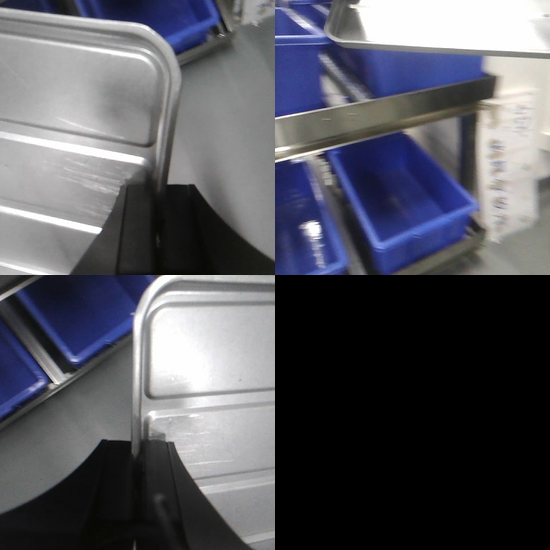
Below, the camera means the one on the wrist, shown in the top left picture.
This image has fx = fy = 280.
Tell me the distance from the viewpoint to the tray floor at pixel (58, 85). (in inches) 4.7
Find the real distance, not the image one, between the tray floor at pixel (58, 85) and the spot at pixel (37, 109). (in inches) 0.6
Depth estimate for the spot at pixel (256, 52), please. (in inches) 41.2
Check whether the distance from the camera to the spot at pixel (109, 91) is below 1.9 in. no
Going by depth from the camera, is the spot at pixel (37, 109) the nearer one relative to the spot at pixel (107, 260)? no
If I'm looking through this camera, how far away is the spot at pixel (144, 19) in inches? 35.9
